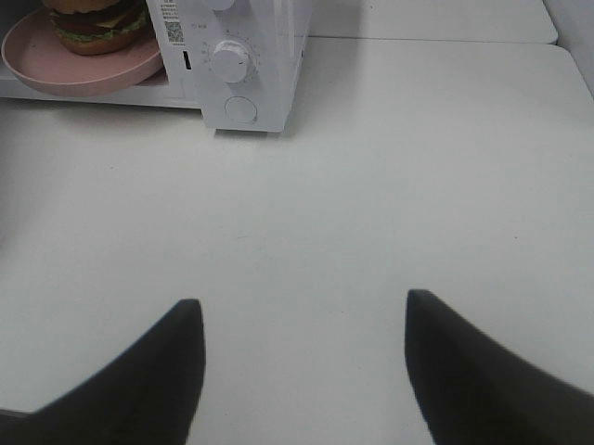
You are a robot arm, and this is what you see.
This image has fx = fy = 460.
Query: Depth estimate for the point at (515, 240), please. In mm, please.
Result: 442 millimeters
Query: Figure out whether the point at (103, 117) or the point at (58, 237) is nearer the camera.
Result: The point at (58, 237)
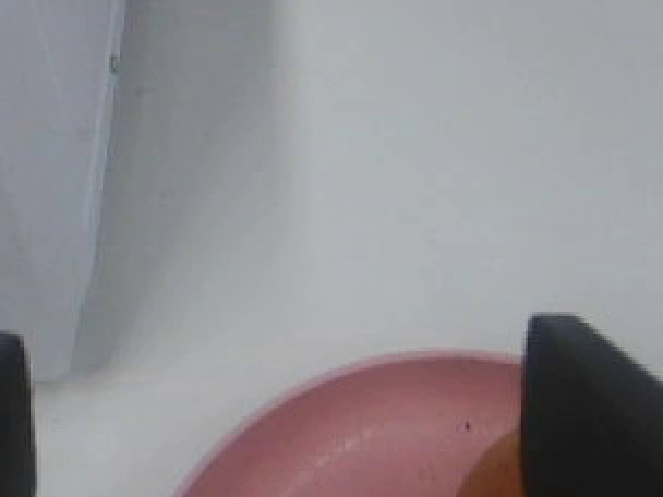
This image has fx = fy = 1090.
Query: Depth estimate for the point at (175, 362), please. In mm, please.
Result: 419 millimeters
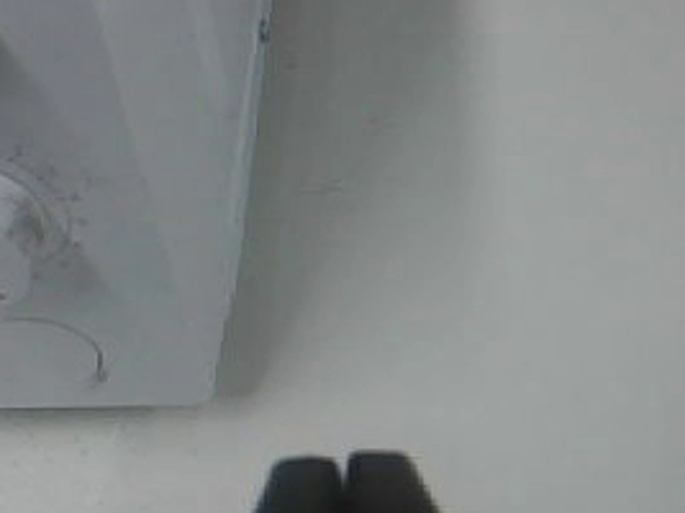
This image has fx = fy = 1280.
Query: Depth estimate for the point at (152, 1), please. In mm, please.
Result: 303 millimeters
